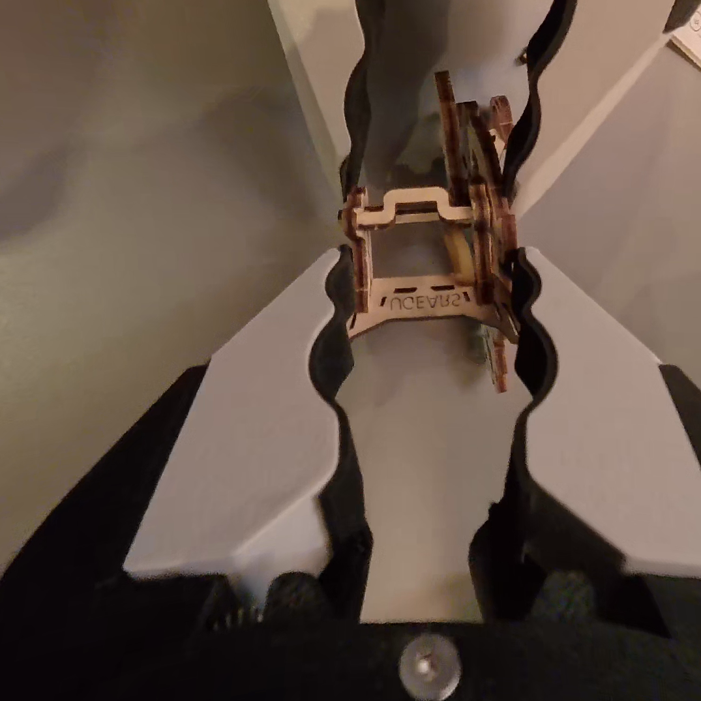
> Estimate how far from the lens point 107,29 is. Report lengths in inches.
6
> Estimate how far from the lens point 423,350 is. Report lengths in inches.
7
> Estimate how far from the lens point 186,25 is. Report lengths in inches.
6
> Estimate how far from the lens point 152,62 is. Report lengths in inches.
6
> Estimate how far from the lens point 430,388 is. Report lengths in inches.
8
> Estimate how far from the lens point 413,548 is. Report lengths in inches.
9
